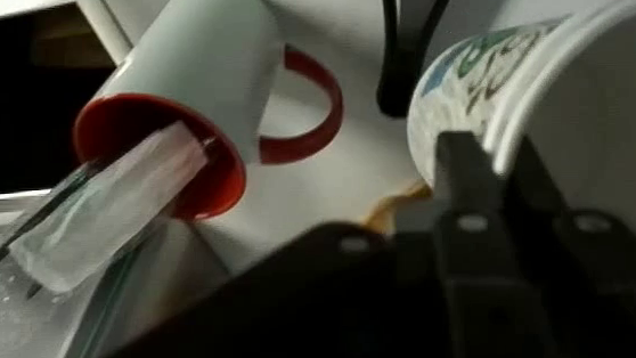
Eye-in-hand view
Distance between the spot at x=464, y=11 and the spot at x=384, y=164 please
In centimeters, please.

13.2 cm

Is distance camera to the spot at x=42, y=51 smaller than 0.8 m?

Yes

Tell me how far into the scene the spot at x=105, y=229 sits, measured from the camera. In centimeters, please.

40.3 cm

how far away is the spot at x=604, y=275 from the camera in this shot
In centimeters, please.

11.3 cm

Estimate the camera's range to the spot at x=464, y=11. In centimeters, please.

44.7 cm

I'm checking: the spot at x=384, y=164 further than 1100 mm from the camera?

No

